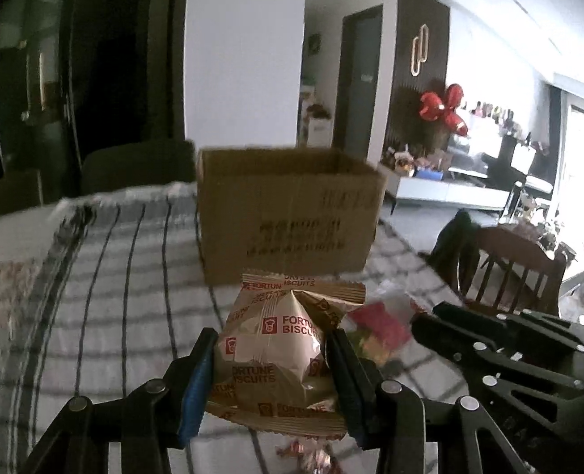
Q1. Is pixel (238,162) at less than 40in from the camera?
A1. Yes

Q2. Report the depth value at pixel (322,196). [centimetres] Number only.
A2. 31.7

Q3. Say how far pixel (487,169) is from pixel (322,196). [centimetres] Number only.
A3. 368.0

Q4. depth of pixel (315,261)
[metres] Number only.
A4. 0.371

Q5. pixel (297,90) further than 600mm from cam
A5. Yes

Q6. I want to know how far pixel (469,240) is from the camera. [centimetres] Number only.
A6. 48.7

